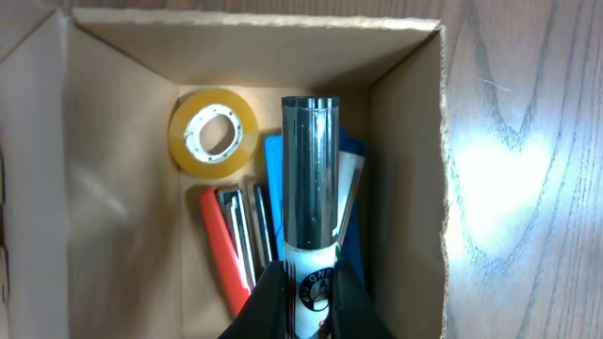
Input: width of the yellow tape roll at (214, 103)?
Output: 5.7 cm
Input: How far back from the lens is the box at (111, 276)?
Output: 13.3 cm
